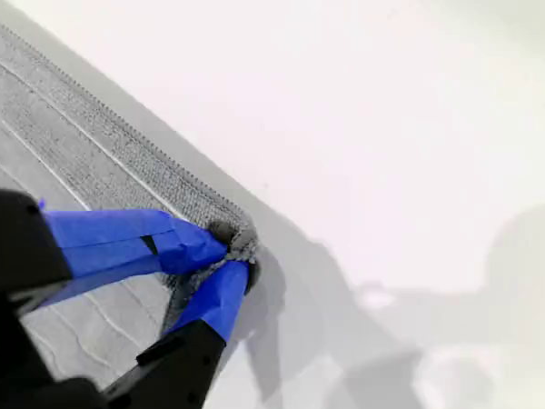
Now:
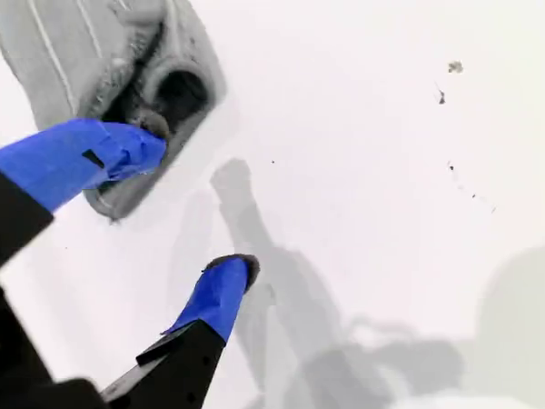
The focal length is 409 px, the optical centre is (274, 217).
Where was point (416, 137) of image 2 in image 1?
out of view
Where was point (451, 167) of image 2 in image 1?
out of view
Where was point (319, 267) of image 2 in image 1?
out of view
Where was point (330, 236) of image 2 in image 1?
out of view
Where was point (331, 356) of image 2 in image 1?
out of view
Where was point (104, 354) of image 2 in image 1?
out of view
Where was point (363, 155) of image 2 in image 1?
out of view
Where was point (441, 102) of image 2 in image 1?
out of view
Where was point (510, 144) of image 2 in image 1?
out of view
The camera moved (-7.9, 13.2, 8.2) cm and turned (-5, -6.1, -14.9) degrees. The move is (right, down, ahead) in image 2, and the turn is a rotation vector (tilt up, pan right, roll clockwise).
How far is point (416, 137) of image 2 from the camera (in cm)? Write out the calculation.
Same point in image 1: out of view, so can't triangulate
Estimated depth ≈ 13.2 cm
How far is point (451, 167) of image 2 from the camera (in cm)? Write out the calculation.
Same point in image 1: out of view, so can't triangulate
Estimated depth ≈ 12.6 cm
